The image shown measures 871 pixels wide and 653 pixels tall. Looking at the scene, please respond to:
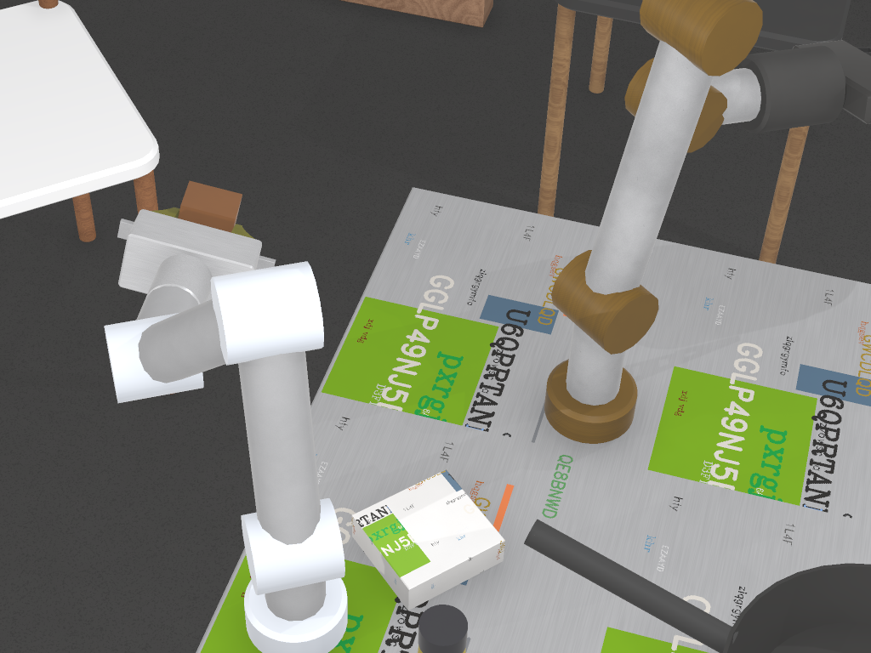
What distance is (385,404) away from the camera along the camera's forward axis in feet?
4.641

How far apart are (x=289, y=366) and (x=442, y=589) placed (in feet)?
0.923

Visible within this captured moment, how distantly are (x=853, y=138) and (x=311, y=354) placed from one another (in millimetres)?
1111

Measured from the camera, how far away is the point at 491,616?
1262 mm

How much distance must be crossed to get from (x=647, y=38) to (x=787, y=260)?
2.132 ft

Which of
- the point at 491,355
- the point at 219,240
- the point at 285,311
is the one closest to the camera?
the point at 285,311

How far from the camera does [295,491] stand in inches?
44.54

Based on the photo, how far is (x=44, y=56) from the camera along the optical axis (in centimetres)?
227.2

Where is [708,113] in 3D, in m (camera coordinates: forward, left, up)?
(1.368, -0.231, 0.180)

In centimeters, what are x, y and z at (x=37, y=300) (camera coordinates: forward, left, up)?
(258.1, 63.7, 4.1)

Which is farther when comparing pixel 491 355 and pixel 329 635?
pixel 491 355

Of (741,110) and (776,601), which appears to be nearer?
(776,601)

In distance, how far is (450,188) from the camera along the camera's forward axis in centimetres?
280.4

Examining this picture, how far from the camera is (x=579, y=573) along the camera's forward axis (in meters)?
1.227

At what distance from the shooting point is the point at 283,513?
1.139 metres

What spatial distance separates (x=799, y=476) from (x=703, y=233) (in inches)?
55.43

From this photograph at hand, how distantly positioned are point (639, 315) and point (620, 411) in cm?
10.9

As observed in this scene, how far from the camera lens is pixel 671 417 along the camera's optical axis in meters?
1.414

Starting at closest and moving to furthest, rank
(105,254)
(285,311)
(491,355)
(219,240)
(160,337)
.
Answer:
(285,311), (160,337), (219,240), (491,355), (105,254)

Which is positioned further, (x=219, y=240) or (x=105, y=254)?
(x=105, y=254)

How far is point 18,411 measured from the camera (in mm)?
2416

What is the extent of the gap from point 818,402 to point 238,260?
20.73 inches

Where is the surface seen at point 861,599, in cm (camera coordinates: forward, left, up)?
(125.7, -33.1, -21.3)
